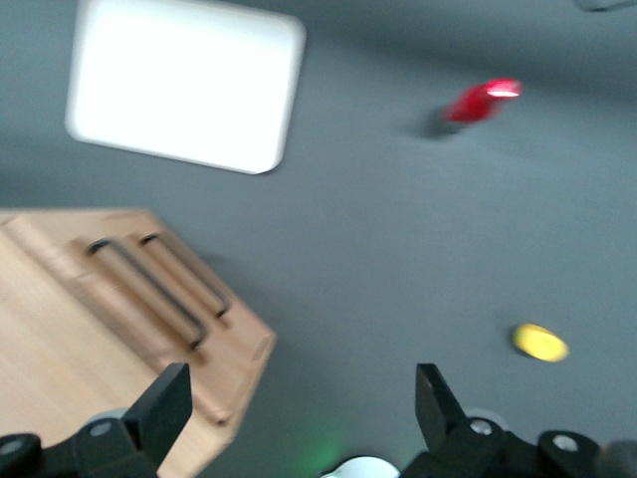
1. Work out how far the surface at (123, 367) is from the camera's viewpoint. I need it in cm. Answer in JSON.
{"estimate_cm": 34.8}
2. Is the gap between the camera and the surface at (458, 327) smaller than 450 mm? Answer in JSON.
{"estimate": false}
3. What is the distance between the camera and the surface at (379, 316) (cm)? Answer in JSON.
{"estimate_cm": 71.7}
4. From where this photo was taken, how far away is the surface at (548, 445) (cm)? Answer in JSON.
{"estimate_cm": 8.9}
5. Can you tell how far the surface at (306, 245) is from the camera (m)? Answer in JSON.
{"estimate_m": 0.705}
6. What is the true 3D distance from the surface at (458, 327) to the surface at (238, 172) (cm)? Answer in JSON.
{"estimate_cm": 49.6}
